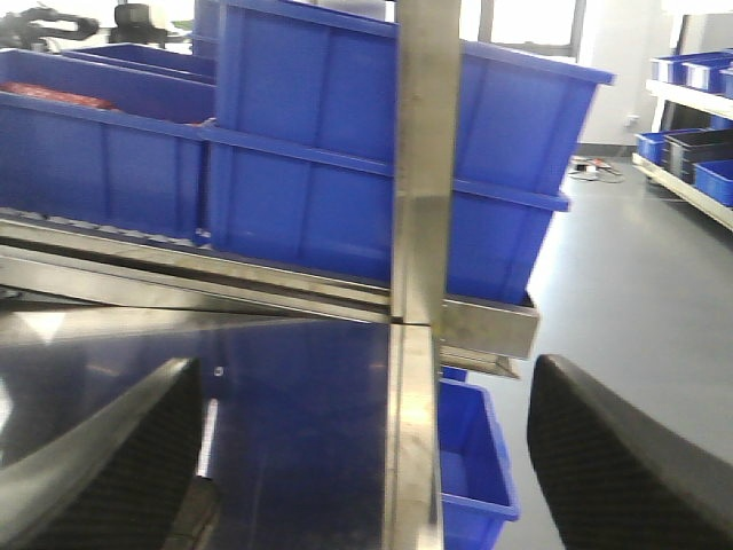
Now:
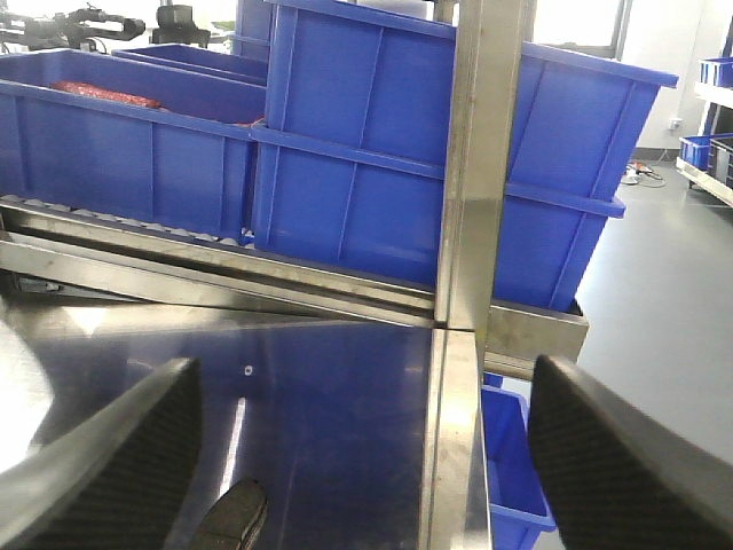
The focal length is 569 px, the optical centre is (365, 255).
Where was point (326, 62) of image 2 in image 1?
[277, 61]
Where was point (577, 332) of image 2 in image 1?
[530, 324]
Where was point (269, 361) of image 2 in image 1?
[229, 361]
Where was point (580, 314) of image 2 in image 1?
[531, 306]
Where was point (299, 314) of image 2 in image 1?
[257, 313]
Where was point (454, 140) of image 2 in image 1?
[403, 138]
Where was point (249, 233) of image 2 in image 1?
[205, 233]
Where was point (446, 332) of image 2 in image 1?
[402, 327]
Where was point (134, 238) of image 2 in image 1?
[86, 241]
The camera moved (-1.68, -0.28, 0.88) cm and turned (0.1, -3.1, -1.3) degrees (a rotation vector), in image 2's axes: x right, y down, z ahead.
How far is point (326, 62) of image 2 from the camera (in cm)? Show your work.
Same point in image 1: (277, 61)
Lens distortion: small
Corrected for the turn = (277, 61) rotated by (-0.1, 3.1, 1.3) degrees = (313, 62)
Disparity in x = 313 − 326 = -13 px
Pixels from centre = 313 − 365 = -52 px
Depth = (focal length × move right − pixels from centre × move ahead) ÷ disparity = (569 × (-1.68) − (-52) × 0.88) ÷ (-13) = (-955.92 − (-45.76)) ÷ (-13) = -910.16 ÷ (-13) = 70.0 cm
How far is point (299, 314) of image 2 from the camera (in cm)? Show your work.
Same point in image 1: (257, 313)
Lens distortion: small
Corrected for the turn = (257, 313) rotated by (-0.1, 3.1, 1.3) degrees = (287, 311)
Disparity in x = 287 − 299 = -12 px
Pixels from centre = 287 − 365 = -78 px
Depth = (focal length × move right − pixels from centre × move ahead) ÷ disparity = (569 × (-1.68) − (-78) × 0.88) ÷ (-12) = (-955.92 − (-68.64)) ÷ (-12) = -887.28 ÷ (-12) = 73.9 cm
